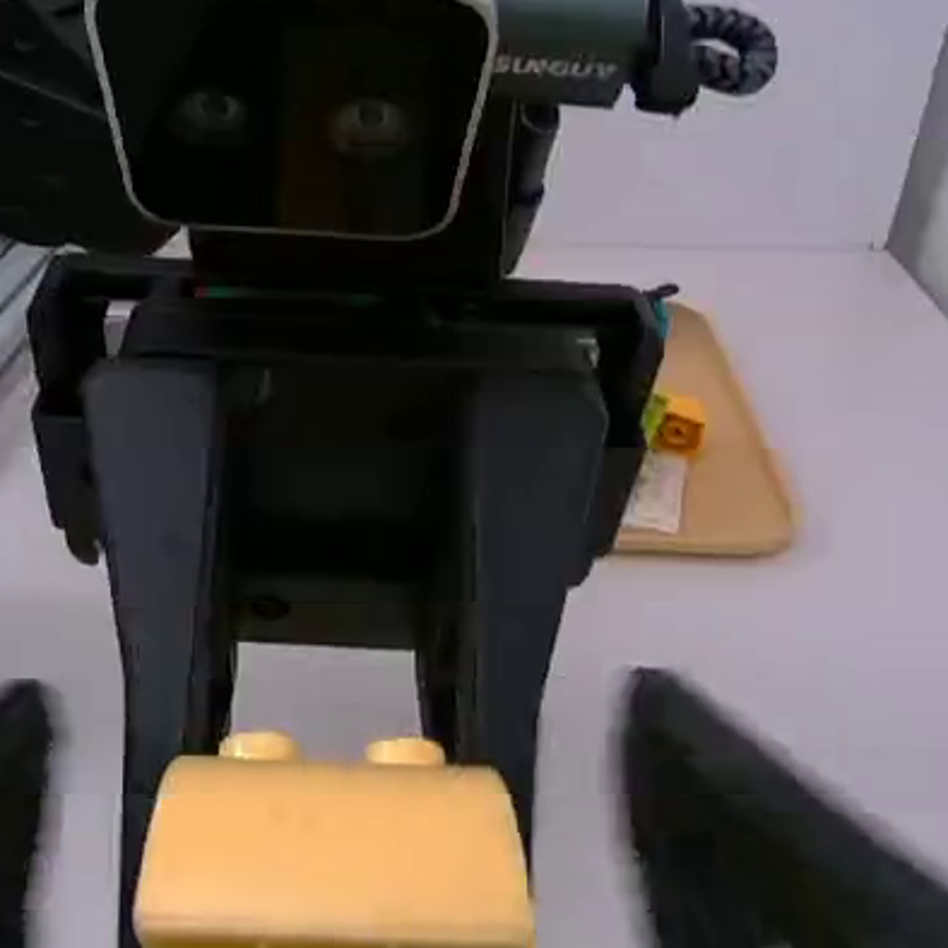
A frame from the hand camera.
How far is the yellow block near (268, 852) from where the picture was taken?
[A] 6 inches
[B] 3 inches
[B]
